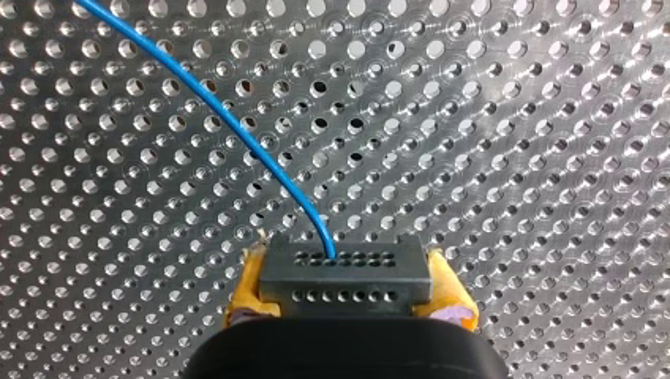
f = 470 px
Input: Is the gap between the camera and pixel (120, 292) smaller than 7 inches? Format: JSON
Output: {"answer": false}
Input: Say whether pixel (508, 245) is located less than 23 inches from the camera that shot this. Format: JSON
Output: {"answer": true}
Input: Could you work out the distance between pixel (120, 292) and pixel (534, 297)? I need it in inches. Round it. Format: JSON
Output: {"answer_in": 11}
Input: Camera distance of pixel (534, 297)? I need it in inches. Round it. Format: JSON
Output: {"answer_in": 12}
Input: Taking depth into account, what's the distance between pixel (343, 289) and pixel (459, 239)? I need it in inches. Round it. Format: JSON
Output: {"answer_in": 7}
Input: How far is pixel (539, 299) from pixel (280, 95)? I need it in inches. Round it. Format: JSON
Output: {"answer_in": 8}
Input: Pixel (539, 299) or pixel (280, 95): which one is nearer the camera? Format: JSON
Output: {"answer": "pixel (280, 95)"}
